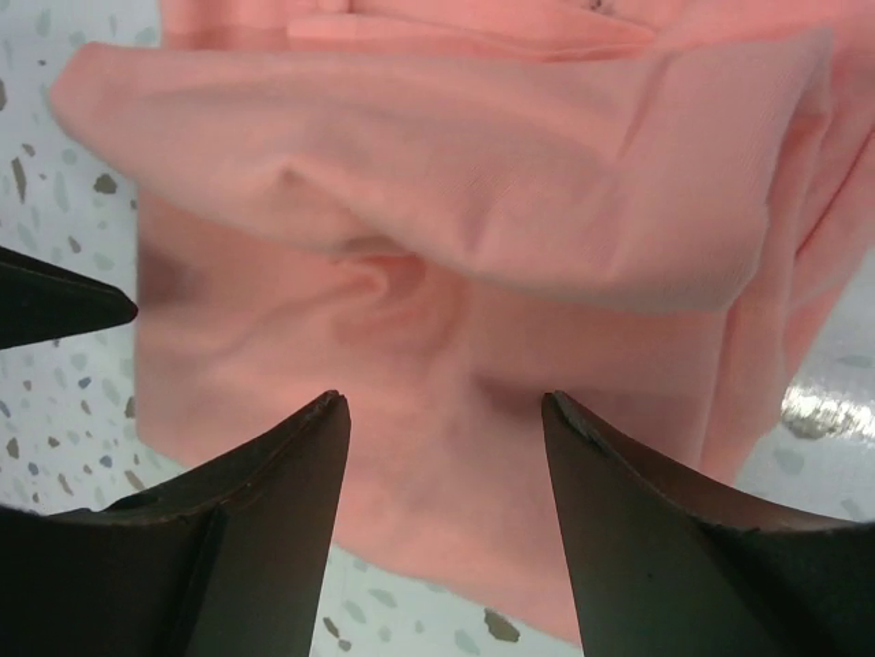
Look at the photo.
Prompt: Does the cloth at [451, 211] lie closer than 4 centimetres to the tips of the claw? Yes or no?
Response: no

